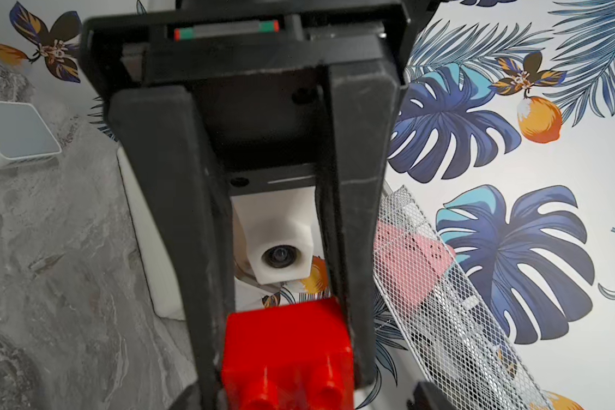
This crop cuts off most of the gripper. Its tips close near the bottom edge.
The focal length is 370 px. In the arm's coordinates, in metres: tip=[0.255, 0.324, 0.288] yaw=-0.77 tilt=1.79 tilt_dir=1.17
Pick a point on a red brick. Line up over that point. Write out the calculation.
Red brick: at (288, 374)
Going straight down, the gripper lands at: (316, 405)
Offset right in the image ~ -0.011 m
Offset up in the image ~ -0.001 m
Image right, in the arm's axes = (cos(yaw), sin(yaw)) = (cos(-0.77), sin(-0.77)) = (0.718, -0.696)
Image up, in the arm's axes = (-sin(yaw), cos(yaw)) = (0.696, 0.718)
Move = offset right * image right + offset up * image up = -0.011 * (0.718, -0.696) + (-0.001) * (0.696, 0.718) = (-0.009, 0.007) m
Target = tip + move = (0.255, 0.324) + (-0.009, 0.007) = (0.246, 0.331) m
Distance to move = sqrt((-0.009)**2 + 0.007**2) = 0.011 m
Lined up to begin with (within 0.02 m)? 0.011 < 0.02, so yes
